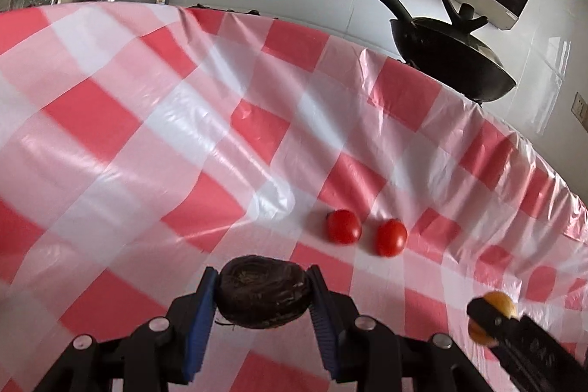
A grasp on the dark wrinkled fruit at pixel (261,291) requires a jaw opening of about 39 mm.
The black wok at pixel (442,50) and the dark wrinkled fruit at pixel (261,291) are 477 mm apart.
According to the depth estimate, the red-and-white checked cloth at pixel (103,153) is 135 mm from the camera.
